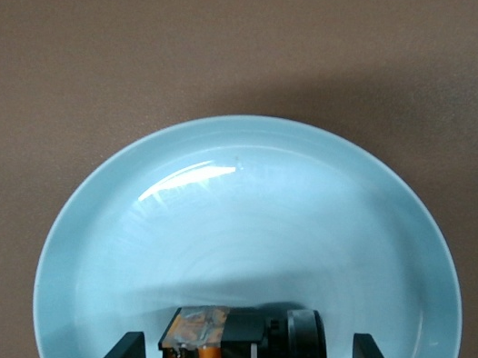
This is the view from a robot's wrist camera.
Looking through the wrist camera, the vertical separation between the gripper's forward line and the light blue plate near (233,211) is 7 cm up.
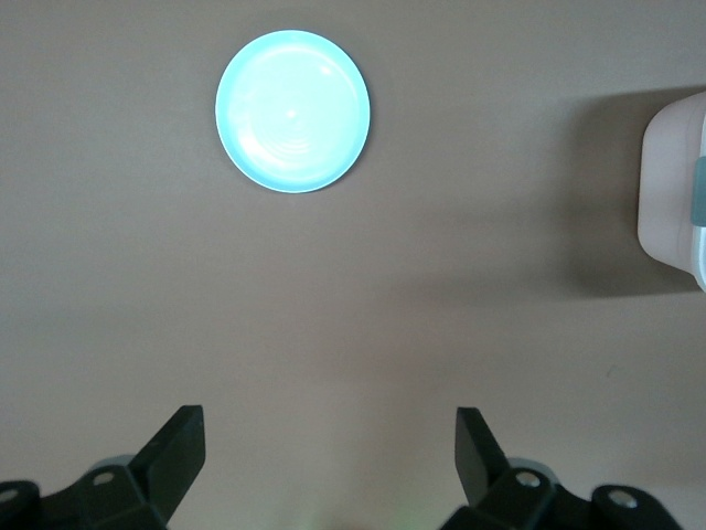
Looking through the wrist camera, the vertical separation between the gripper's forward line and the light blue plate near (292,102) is 23 cm up.
